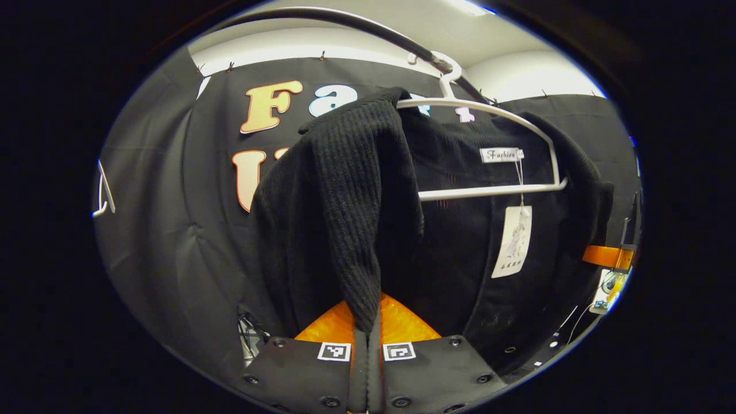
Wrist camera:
Q: Between the spot at pixel (508, 173) and the spot at pixel (443, 181), how far is it? Use cm.
A: 7.1 cm.
Q: What distance is the spot at pixel (460, 262) from the camera at? Use cm.
A: 13.9 cm.
Q: Can you tell how far the spot at pixel (491, 291) is from the camera? Use cm.
A: 13.8 cm.
Q: When you look at this picture and think about how far things are from the camera, which would you say is nearer, the spot at pixel (211, 181) or the spot at pixel (508, 173)?
A: The spot at pixel (508, 173).
